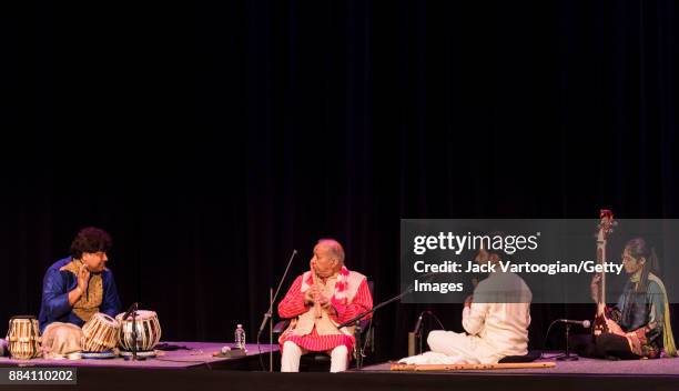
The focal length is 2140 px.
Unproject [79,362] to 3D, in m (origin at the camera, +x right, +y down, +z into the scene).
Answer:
(-1.56, 1.00, 12.82)

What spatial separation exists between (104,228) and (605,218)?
460cm

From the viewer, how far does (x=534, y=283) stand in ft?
48.7

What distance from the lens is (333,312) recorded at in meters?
13.3

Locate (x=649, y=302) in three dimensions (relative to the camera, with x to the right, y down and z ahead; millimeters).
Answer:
(1935, 668, 13362)

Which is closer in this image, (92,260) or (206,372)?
(206,372)

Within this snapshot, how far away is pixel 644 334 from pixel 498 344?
1.10 m

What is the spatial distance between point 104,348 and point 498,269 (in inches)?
99.6

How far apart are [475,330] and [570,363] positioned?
66cm

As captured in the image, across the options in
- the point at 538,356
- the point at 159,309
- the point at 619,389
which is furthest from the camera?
the point at 159,309

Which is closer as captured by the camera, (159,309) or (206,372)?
(206,372)

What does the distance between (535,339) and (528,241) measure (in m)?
0.67

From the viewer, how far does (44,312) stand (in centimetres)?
1392

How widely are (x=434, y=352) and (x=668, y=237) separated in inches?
86.0

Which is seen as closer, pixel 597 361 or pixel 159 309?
pixel 597 361

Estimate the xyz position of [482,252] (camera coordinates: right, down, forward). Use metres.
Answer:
(0.97, 0.39, 14.55)

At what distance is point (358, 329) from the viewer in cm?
1274

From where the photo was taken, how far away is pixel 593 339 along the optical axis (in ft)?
44.3

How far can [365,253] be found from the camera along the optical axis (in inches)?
600

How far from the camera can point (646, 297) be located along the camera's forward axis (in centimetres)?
1338

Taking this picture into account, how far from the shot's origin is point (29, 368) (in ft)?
27.9

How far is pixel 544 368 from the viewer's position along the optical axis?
490 inches

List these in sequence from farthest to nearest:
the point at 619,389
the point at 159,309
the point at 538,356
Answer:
the point at 159,309 > the point at 538,356 > the point at 619,389
